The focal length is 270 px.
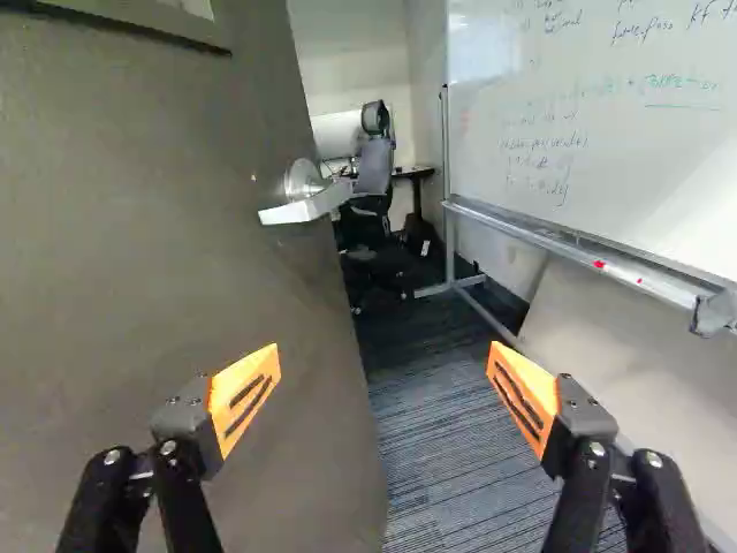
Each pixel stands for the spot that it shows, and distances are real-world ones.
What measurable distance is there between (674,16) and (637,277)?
0.535 m

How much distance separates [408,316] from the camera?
1.765m

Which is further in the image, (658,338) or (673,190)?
(658,338)

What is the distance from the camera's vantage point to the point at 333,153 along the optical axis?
2.538 metres

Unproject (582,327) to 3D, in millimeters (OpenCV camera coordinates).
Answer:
(785, 153, 1046)

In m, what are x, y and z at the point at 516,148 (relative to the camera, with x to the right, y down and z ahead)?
(0.505, -0.514, 0.996)

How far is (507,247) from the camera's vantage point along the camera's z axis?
1654 millimetres

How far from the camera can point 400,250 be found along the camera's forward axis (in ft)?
9.098

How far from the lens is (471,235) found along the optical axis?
2.050 m

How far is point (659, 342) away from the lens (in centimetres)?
78.4

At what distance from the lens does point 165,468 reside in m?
0.095

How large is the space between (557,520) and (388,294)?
1.966 metres

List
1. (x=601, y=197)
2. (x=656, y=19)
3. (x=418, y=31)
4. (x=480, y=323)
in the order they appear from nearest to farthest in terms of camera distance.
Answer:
(x=656, y=19)
(x=601, y=197)
(x=480, y=323)
(x=418, y=31)

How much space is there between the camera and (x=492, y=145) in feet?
3.680

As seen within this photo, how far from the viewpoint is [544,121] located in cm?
85.7

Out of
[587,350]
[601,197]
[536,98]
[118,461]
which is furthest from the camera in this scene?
[587,350]

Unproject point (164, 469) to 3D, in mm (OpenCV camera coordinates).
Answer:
(-76, 64, 95)

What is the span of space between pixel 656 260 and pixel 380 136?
1.565 metres

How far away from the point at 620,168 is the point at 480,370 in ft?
3.117

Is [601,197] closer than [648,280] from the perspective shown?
No

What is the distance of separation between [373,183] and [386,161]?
0.163 meters

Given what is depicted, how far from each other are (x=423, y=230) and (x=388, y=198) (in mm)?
884
